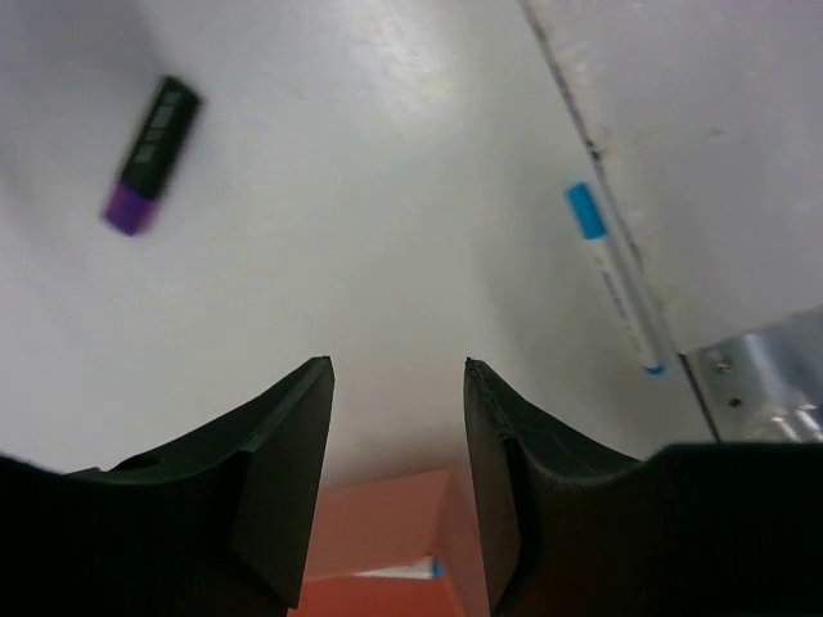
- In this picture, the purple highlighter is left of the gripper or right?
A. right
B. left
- B.
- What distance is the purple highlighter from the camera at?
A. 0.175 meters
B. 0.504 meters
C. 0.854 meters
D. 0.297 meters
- D.
